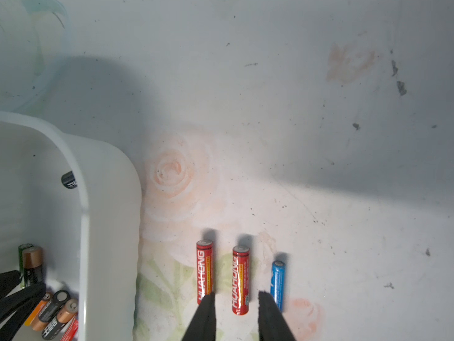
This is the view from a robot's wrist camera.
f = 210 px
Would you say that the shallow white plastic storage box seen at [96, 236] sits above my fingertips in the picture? Yes.
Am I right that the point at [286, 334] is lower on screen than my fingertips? Yes.
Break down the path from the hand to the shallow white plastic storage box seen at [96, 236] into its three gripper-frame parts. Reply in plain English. From the current fingertip position, the shallow white plastic storage box is reached by moving 8.2cm to the left, 0.3cm up and 3.6cm forward.
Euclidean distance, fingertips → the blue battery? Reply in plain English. The straight-line distance between the gripper tips and the blue battery is 7.4cm.
